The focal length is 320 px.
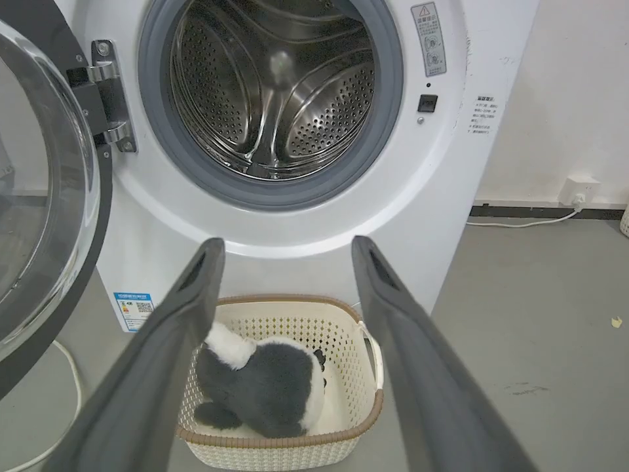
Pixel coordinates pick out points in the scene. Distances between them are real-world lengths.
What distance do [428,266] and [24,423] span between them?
0.737 metres

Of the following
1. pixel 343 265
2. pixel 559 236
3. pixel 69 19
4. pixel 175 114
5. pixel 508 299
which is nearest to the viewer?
pixel 69 19

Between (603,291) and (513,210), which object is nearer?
(603,291)

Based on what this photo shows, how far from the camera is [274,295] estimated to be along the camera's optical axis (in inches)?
22.32

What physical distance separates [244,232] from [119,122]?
236 mm

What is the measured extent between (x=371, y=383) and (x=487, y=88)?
0.415 metres

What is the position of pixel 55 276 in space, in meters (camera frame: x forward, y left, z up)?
(0.276, 0.240, -0.039)

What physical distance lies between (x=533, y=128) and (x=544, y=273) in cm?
43.5

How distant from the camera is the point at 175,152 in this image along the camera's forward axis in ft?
1.449

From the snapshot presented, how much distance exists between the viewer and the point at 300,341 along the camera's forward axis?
0.599 m

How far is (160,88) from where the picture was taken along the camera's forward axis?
0.396 m

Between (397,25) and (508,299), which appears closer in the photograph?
(397,25)

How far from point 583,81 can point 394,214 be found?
2.824 feet

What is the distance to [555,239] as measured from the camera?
1046 mm

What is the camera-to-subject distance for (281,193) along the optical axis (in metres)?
0.493

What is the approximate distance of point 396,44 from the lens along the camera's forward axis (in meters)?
0.378

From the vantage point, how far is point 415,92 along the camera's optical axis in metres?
0.411

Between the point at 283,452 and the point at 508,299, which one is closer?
the point at 283,452

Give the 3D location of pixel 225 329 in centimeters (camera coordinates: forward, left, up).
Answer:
(51.2, 14.6, -15.3)

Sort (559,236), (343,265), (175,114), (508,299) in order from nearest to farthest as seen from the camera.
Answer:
(175,114), (343,265), (508,299), (559,236)

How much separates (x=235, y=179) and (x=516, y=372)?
65.6 centimetres

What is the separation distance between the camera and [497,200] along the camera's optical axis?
1.105 m

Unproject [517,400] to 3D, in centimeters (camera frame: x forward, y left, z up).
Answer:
(59.8, -37.4, -30.5)
